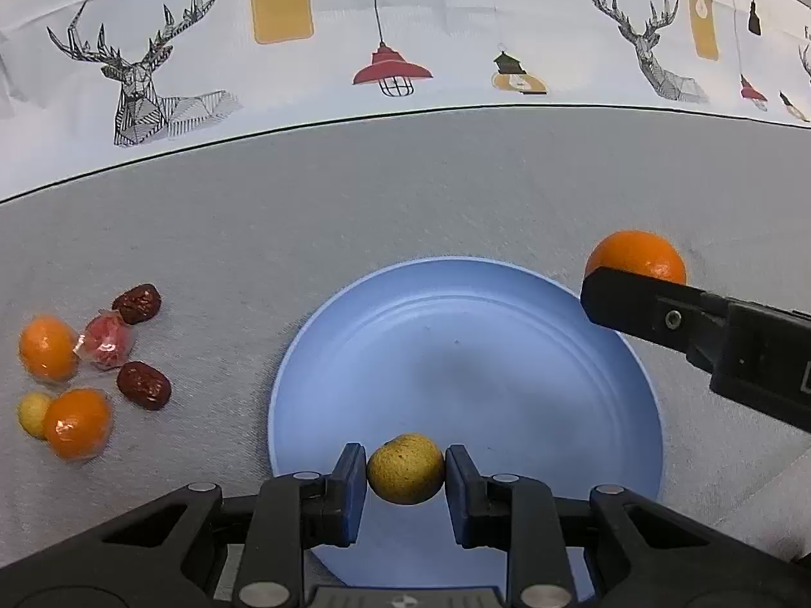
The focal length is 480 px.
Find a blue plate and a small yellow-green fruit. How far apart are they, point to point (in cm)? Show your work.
Blue plate: at (481, 355), depth ≈ 26.9 cm
Small yellow-green fruit: at (406, 468), depth ≈ 13.5 cm
Gap across the image ≈ 5.0 cm
Depth gap = 26.9 - 13.5 = 13.4 cm
Straight-line distance = √(gap across the image² + depth gap²) = √(5.0² + 13.4²) = 14.3 cm
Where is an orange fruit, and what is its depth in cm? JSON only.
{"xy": [76, 422], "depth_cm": 20.1}
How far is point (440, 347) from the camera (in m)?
0.269
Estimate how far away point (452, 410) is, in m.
0.250
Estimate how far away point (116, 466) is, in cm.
21.5
